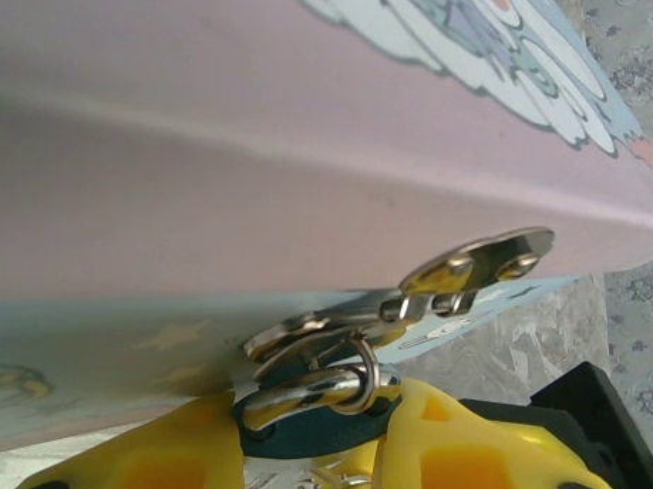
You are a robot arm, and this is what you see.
The straight-line distance between the tiny teal padlock at [308, 434] and the spot at [386, 414] is 1.4 cm.
As far as I can tell, the spot at [78, 61] is 3.2 cm from the camera.
The spot at [386, 414] has a depth from the camera of 8.5 cm.
In the real scene, the spot at [300, 346] and the light-blue cartoon tin at [266, 87] are separated by 4.3 cm, point to point.
Of the light-blue cartoon tin at [266, 87] and the tiny teal padlock at [308, 434], the one sitting further away is the tiny teal padlock.
